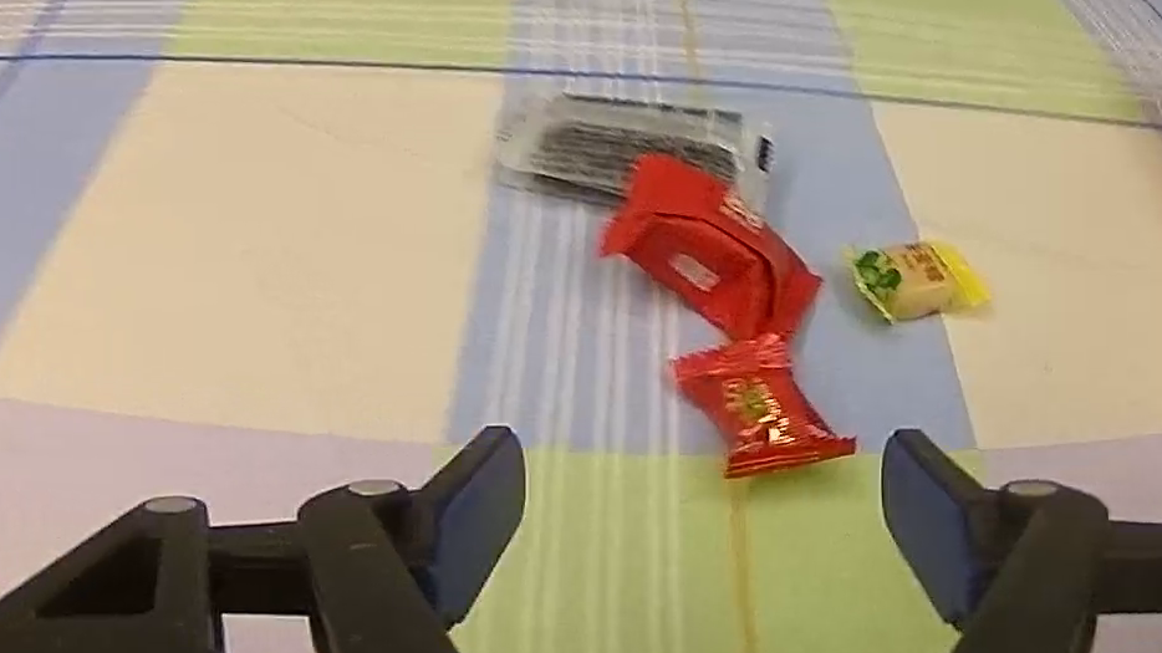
Prompt: Compared with the yellow-green candy @ (915, 280), which side edge of the frame is the larger red packet @ (709, 263) farther from, right or left?
Response: right

Prompt: If the yellow-green candy @ (915, 280) slides left in the image, does the sideways gap between it and the larger red packet @ (709, 263) get smaller?
Response: yes

Prompt: If the gripper ignored the item closer to the image's bottom edge, which of the yellow-green candy @ (915, 280) or the small red candy @ (757, 408) would it pick?
Response: the yellow-green candy

Prompt: Measuring in pixels up from the bottom edge of the photo, is the small red candy @ (757, 408) at a greater height than the larger red packet @ (709, 263)?
Response: no

